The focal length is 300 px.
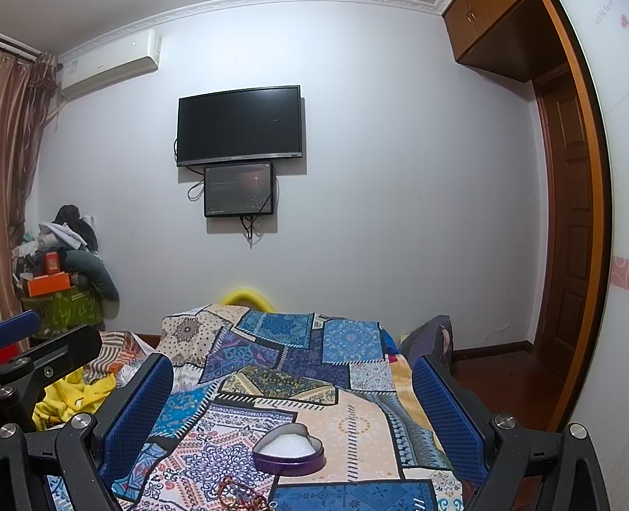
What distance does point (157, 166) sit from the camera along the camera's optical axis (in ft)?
5.30

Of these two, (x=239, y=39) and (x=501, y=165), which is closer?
(x=239, y=39)

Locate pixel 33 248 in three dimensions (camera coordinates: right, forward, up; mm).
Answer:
(-1823, 1320, 85)

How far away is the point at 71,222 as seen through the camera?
1.51 m

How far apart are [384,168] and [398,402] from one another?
133.5 cm

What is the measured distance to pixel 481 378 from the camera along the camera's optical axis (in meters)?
1.58

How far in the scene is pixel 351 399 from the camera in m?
0.55

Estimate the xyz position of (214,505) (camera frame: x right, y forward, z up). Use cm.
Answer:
(-11.8, 26.3, -31.3)

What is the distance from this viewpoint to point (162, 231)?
65.43 inches

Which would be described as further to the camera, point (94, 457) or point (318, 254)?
point (318, 254)

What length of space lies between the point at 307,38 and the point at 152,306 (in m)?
1.99

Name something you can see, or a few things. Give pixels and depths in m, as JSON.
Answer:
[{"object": "tin", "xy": [290, 450], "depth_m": 0.372}, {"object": "jewelry", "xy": [246, 499], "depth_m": 0.282}]

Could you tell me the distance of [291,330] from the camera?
3.445 ft

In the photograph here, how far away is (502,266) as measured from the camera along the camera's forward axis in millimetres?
1763

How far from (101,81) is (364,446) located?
249.6cm

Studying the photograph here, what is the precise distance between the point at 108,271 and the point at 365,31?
2.35 meters

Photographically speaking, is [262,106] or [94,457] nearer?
[94,457]

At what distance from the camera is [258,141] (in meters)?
1.55
